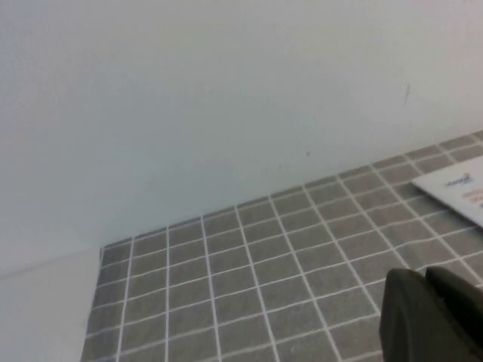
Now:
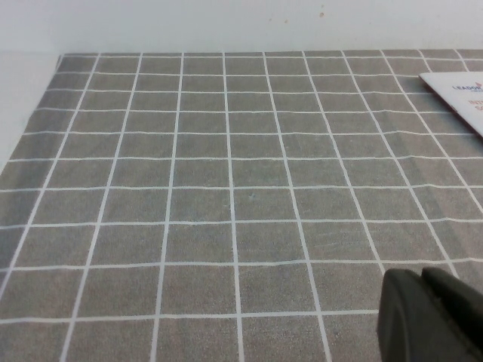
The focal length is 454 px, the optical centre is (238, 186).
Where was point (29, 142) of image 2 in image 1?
[92, 344]
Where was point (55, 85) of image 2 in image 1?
[103, 280]
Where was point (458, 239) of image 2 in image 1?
out of view
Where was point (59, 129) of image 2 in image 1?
[114, 323]
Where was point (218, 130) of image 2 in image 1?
[248, 285]
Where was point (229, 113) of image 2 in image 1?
[254, 265]
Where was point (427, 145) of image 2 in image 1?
[436, 250]
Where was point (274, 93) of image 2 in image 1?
[288, 234]
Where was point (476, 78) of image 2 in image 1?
[464, 169]
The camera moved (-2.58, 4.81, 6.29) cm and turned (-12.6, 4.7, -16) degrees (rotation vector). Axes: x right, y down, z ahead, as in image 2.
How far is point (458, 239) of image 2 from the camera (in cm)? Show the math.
Same point in image 1: out of view, so can't triangulate
Depth by eye ≈ 34.3 cm
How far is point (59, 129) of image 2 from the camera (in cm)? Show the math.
Same point in image 1: (114, 323)
Lens distortion: small
Corrected for the turn = (114, 323) rotated by (12.6, -4.7, 16) degrees = (59, 179)
Parallax in y = 179 − 129 = 50 px
Pixels from centre = 179 − 186 = -7 px
Depth = (focal length × move down − pixels from centre × move ahead) ÷ parallax = (454 × 4.81 − (-7) × 6.29) ÷ 50 = (2183.74 − (-44.03)) ÷ 50 = 2227.77 ÷ 50 = 44.6 cm
